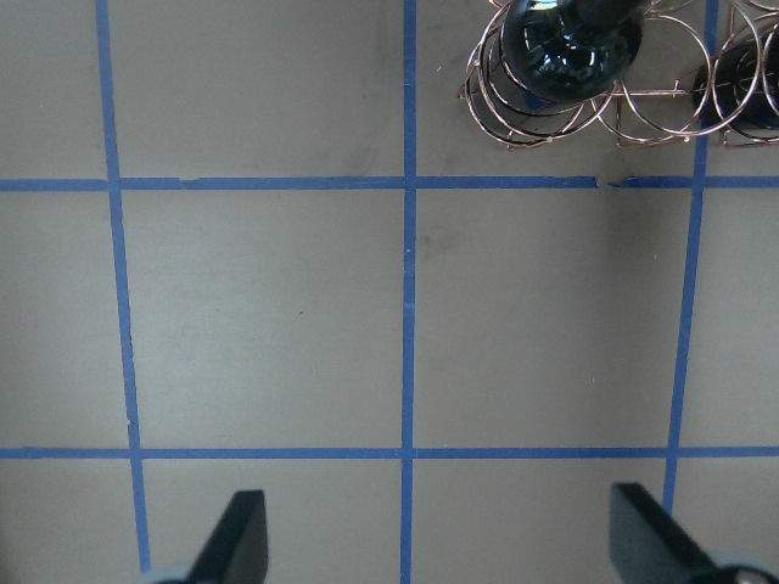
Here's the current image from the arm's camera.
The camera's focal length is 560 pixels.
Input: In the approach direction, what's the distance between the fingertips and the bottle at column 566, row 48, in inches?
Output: 5.2 in
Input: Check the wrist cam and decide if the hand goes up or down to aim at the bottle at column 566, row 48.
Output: Up
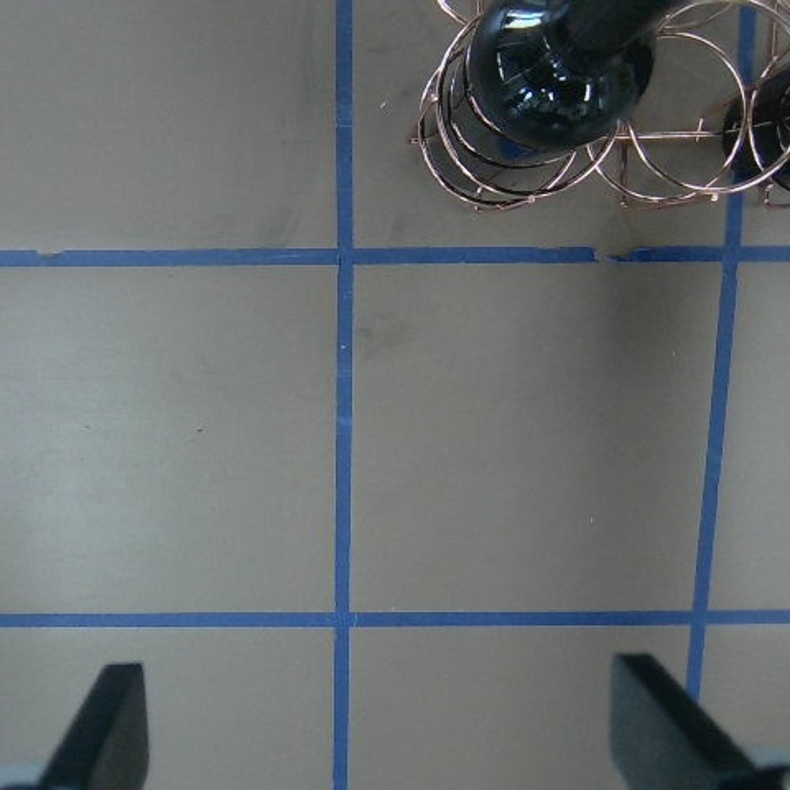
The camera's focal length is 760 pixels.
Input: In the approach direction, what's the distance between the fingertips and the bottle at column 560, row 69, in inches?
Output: 5.2 in
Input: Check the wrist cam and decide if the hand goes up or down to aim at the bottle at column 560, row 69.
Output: Up
